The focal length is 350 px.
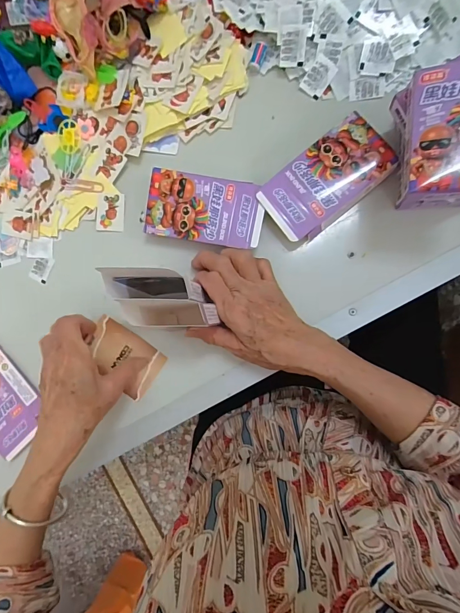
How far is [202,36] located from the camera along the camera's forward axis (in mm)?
384

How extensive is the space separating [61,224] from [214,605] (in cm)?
39.3

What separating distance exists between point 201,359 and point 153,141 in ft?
0.791

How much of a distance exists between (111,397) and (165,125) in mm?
287

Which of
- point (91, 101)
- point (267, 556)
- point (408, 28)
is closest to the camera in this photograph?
point (267, 556)

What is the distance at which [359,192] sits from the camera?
0.354 metres

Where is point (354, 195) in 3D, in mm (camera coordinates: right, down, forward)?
(118, -102, 354)

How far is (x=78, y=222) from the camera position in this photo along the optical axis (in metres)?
0.406

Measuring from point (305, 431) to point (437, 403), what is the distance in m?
0.129

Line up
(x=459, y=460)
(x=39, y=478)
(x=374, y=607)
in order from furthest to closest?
(x=459, y=460) → (x=39, y=478) → (x=374, y=607)

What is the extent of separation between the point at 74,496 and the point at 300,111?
3.828ft

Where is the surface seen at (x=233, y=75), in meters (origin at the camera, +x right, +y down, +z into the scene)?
(0.002, -0.232, 0.388)

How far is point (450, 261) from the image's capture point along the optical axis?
1.159 ft

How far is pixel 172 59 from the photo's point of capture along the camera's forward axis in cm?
38.5

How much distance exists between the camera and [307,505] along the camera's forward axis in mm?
245

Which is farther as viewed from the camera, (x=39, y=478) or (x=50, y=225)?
(x=50, y=225)

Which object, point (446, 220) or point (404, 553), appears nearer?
point (404, 553)

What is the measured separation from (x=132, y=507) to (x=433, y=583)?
1.000 meters

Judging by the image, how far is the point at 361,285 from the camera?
1.211 ft

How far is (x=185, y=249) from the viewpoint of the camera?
15.25 inches

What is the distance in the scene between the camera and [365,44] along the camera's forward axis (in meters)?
0.366

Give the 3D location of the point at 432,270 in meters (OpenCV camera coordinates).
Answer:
(0.196, -0.031, 0.354)

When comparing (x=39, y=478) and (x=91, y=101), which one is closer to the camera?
(x=39, y=478)
